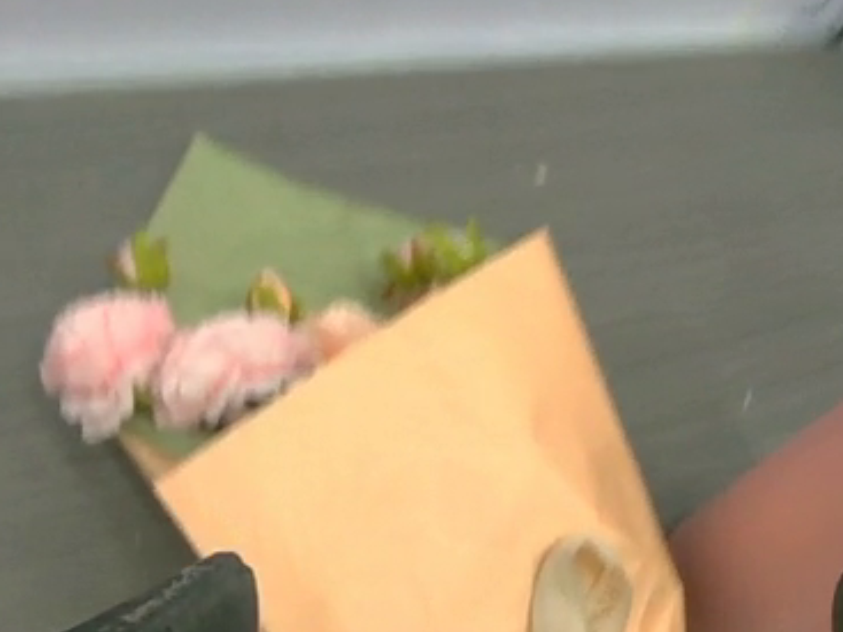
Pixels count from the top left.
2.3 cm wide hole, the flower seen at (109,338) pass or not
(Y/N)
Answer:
N
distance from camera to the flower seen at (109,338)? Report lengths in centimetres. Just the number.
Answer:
42.9
